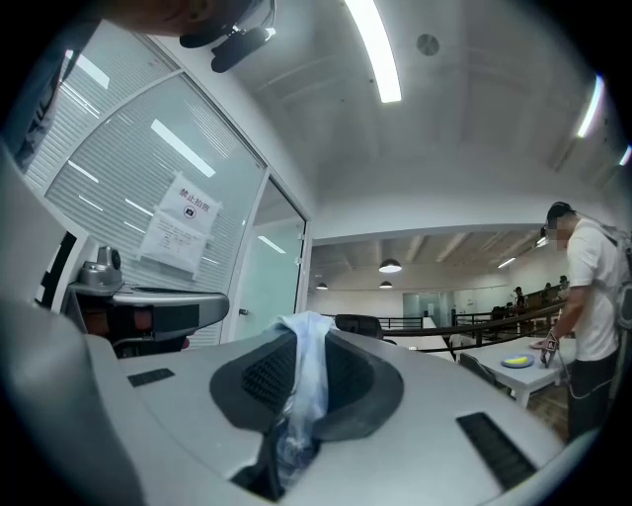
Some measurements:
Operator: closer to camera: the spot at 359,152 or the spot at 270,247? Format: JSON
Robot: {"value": "spot at 270,247"}
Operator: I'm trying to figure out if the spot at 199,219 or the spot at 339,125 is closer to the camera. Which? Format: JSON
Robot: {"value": "spot at 199,219"}
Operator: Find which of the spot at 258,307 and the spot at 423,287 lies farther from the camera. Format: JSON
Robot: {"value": "spot at 423,287"}
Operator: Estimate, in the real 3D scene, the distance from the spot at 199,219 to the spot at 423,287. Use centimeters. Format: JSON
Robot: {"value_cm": 757}
